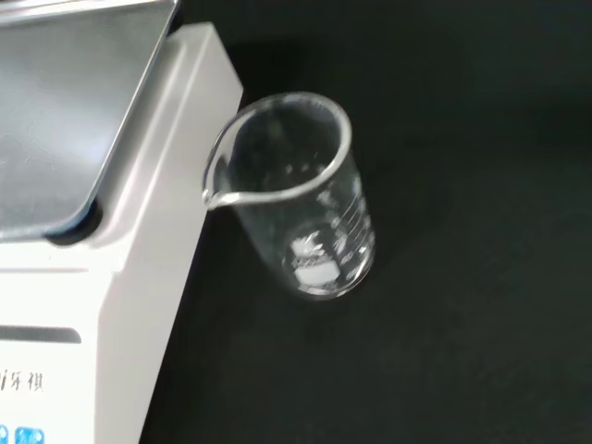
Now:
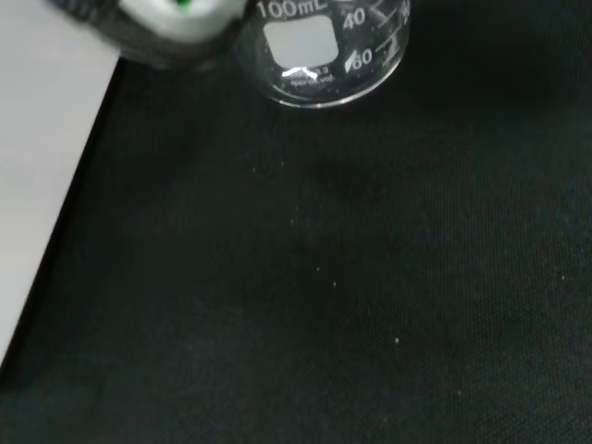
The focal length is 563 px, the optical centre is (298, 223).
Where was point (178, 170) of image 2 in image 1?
[223, 366]
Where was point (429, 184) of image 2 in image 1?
[381, 394]
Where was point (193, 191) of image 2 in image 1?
[233, 384]
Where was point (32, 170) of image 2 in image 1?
[137, 379]
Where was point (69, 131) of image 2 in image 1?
[157, 343]
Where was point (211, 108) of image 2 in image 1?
[246, 319]
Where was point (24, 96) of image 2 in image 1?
[135, 334]
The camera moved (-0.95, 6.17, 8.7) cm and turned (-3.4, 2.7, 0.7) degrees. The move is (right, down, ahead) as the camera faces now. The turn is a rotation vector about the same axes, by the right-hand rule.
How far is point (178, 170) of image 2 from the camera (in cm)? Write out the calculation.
Same point in image 1: (223, 366)
Lens distortion: small
Without the rotation = (223, 366) rotated by (3.4, -2.7, -0.7) degrees = (199, 333)
Disparity in y = 333 − 170 = 163 px
Pixels from centre = 333 − 223 = 110 px
Depth = (focal length × move down − pixels from centre × move ahead) / disparity = (563 × 6.17 − 110 × 8.7) / 163 = (3473.71 − 957) / 163 = 2516.71 / 163 = 15.4 cm
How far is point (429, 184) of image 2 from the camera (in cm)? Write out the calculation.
Same point in image 1: (381, 394)
Lens distortion: small
Without the rotation = (381, 394) rotated by (3.4, -2.7, -0.7) degrees = (355, 356)
Disparity in y = 356 − 184 = 172 px
Pixels from centre = 356 − 223 = 133 px
Depth = (focal length × move down − pixels from centre × move ahead) / disparity = (563 × 6.17 − 133 × 8.7) / 172 = (3473.71 − 1157.1) / 172 = 2316.61 / 172 = 13.5 cm
